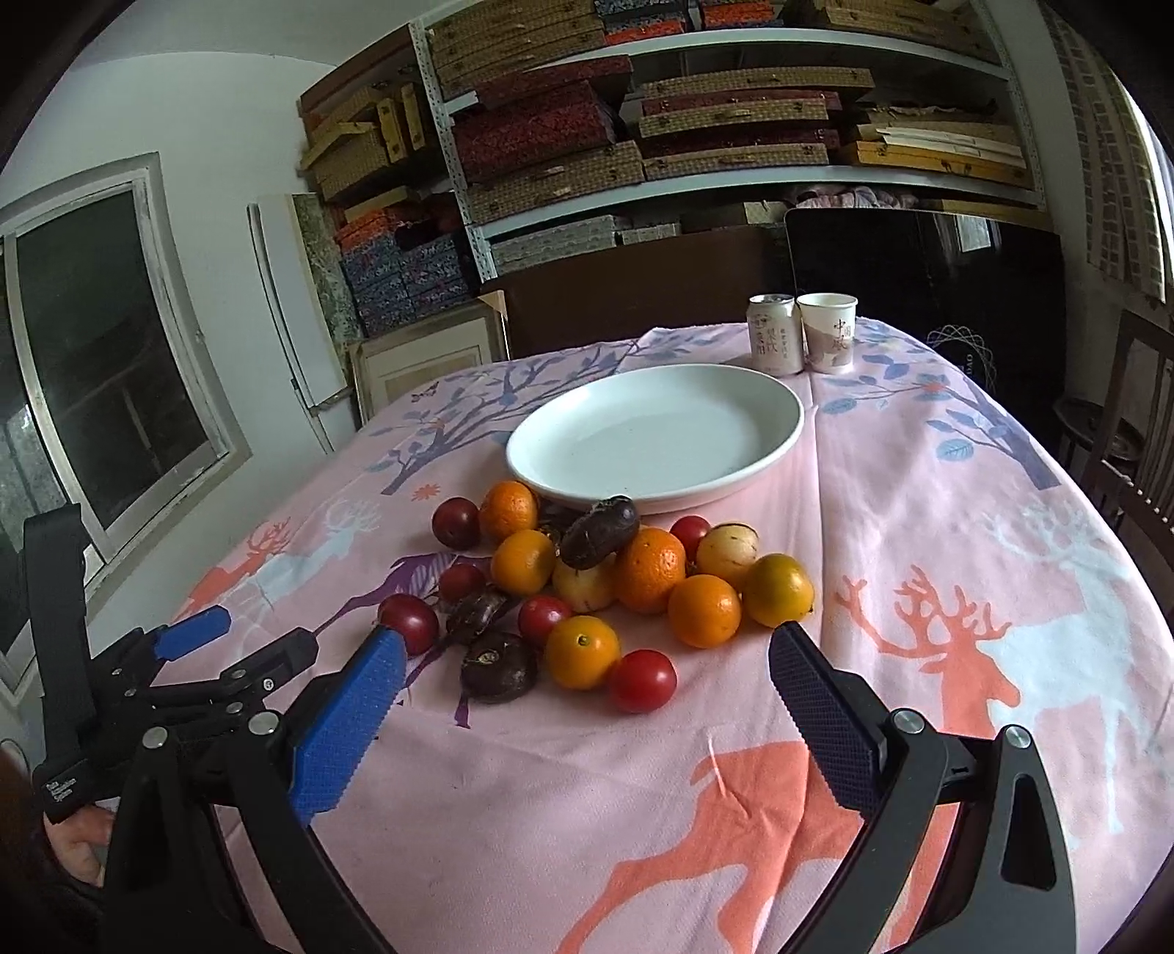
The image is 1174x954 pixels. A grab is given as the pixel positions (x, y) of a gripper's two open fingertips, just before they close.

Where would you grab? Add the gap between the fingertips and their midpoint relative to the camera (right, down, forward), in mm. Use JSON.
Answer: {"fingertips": [[579, 706], [631, 640]], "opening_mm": 45, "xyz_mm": [8, 83, 207]}

